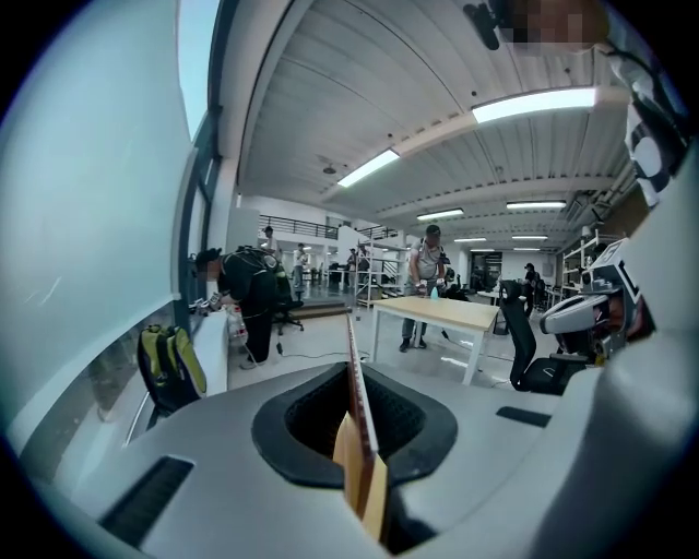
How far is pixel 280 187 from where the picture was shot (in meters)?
3.187

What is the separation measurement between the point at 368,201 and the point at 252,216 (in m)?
2.954

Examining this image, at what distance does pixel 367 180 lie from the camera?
3.010 m

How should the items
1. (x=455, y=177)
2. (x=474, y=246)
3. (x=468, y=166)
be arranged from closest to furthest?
(x=468, y=166) → (x=455, y=177) → (x=474, y=246)

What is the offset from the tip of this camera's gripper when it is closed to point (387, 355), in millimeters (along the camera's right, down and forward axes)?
(475, 865, 1850)

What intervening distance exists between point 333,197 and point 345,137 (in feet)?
5.990

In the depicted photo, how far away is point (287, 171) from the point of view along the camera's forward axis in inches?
105.68

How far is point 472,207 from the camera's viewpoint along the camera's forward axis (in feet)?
11.061

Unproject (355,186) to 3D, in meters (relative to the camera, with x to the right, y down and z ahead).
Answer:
(0.141, -2.075, 3.242)

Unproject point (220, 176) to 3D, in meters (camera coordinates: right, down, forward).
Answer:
(-1.765, -1.464, 1.689)

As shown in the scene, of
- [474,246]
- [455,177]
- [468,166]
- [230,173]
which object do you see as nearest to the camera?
[230,173]

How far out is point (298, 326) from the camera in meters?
2.774

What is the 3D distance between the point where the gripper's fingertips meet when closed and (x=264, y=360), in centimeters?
191.1

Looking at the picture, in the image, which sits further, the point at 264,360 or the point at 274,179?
the point at 274,179

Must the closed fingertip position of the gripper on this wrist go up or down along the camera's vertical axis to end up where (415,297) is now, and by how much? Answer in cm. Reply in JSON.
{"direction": "down", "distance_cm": 12.6}

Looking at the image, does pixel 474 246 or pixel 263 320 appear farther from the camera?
pixel 474 246

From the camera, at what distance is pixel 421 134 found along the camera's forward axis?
1.589 meters

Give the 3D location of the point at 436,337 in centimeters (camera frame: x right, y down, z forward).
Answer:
(147.8, 93.6, 253.3)

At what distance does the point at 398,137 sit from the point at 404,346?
9.380 ft

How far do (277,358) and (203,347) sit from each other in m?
0.850

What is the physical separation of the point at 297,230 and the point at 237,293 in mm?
3977

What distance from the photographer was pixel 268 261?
1.578 meters

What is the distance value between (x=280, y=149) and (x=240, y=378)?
10.034 feet

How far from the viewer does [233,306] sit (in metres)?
1.859

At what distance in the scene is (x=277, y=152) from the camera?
209.6 centimetres

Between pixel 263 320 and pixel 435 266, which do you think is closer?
pixel 263 320

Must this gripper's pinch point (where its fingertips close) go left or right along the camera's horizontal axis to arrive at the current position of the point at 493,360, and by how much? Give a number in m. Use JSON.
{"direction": "right", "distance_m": 1.897}
